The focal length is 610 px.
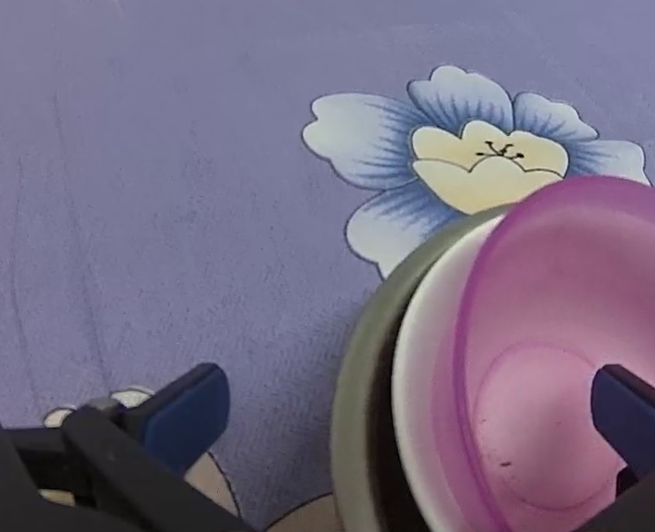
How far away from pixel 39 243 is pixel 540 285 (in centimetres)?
15.3

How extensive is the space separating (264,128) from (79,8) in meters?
0.131

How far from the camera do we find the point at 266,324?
0.176 meters

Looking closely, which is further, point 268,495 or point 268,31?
point 268,31

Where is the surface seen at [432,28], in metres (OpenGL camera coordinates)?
(0.050, 0.118, -0.281)

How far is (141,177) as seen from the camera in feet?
0.668

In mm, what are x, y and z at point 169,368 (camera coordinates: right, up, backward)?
(-44, -29, -164)

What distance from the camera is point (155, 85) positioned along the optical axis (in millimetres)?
233

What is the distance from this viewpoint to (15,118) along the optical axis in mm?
214

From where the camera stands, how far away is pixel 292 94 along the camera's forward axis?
23.8cm

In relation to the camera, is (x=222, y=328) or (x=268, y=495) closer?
(x=268, y=495)

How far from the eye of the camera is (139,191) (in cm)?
20.0

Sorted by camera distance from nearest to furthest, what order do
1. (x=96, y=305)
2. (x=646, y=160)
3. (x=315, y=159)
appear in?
1. (x=96, y=305)
2. (x=315, y=159)
3. (x=646, y=160)

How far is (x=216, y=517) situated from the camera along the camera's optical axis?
69 millimetres

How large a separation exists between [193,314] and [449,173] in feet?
0.351

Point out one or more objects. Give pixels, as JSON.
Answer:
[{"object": "round white bowl", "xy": [425, 336]}, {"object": "tilted see-through purple plastic bowl", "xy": [604, 336]}]

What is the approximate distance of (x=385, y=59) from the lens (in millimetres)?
260

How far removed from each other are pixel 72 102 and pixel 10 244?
0.233 ft
